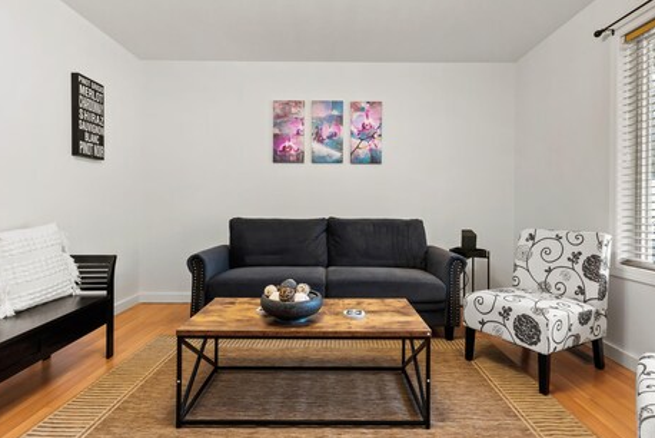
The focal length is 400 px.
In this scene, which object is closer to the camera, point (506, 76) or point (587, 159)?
point (587, 159)

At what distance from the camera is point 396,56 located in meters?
3.88

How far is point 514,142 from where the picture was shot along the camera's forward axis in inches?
162

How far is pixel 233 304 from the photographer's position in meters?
2.34

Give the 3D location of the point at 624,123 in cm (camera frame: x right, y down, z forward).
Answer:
(197, -64, 261)

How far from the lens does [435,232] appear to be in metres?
4.18

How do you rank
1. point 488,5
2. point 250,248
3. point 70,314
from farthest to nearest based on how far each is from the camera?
point 250,248, point 488,5, point 70,314

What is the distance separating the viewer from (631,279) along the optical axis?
2.55 m

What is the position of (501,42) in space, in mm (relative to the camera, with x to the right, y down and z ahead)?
(1580, -1613, 3536)

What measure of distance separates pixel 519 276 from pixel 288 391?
181cm

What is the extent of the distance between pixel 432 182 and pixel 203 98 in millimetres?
2546

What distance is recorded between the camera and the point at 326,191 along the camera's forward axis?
164 inches

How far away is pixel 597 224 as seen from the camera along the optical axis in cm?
285

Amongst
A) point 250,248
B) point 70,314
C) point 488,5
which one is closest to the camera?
point 70,314

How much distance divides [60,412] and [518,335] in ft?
8.17

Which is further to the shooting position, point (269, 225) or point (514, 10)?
point (269, 225)

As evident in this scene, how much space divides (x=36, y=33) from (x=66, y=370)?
2233 millimetres

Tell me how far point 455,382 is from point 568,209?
1774 mm

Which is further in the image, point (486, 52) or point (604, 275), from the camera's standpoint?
point (486, 52)

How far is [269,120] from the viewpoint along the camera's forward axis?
410 cm

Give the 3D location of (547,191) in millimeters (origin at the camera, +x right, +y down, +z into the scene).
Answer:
(1952, -256, 3523)

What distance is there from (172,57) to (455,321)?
12.1 ft

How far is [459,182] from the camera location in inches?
164
